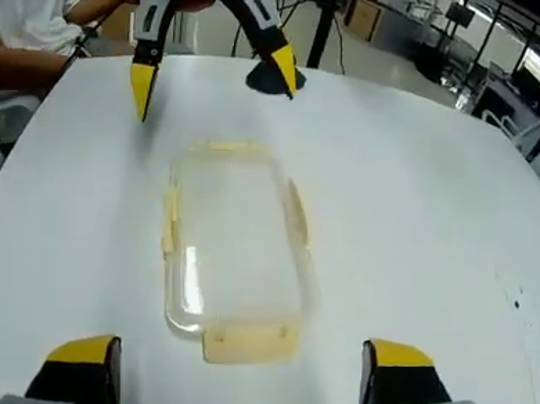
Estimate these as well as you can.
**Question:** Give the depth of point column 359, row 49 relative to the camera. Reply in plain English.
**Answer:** The estimated depth of point column 359, row 49 from the camera is 364.5 centimeters.

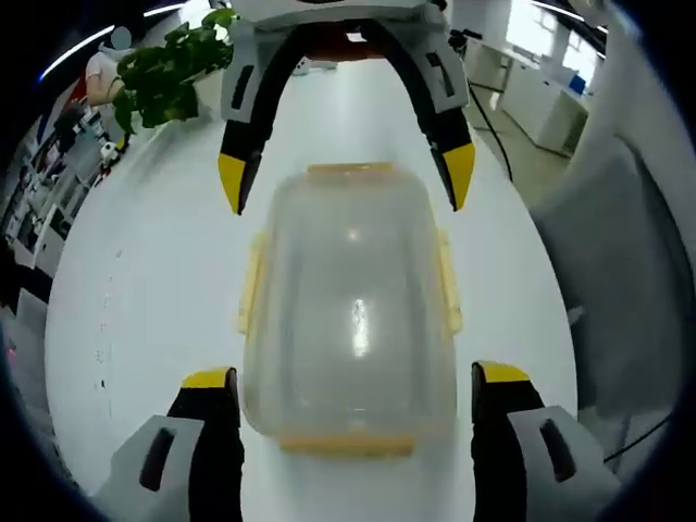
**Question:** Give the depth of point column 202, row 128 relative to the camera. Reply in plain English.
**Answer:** The estimated depth of point column 202, row 128 from the camera is 35.8 centimeters.

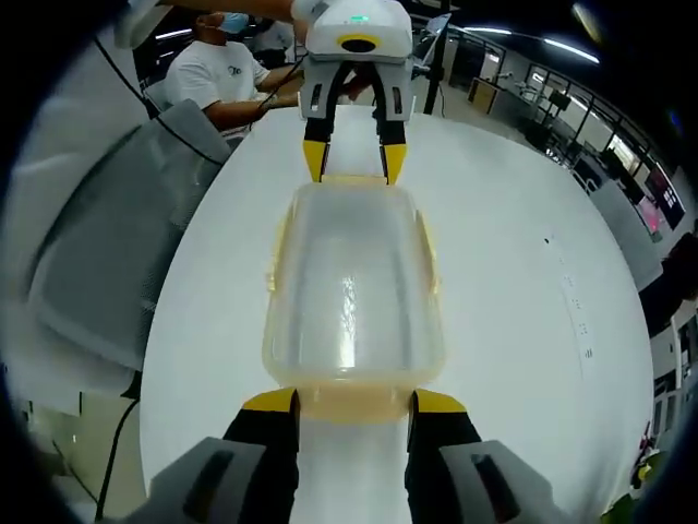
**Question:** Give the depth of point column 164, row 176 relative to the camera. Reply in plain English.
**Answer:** The estimated depth of point column 164, row 176 from the camera is 25.4 centimeters.

